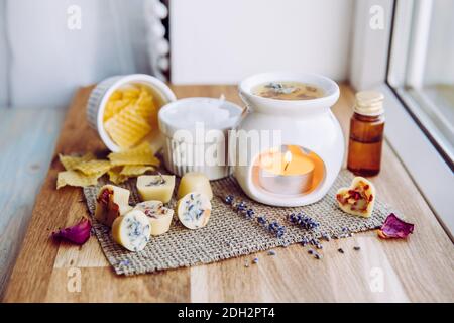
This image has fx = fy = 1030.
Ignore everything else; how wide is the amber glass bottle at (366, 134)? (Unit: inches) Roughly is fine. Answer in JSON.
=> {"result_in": 1}
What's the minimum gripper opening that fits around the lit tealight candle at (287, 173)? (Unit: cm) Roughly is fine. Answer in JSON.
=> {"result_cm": 4}
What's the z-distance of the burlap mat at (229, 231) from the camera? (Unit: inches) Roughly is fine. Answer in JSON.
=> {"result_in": 28}
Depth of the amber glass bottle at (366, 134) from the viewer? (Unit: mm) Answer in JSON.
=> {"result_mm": 784}
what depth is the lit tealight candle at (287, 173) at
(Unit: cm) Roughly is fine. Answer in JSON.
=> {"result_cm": 75}
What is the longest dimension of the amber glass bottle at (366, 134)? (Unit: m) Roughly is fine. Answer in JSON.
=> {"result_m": 0.06}
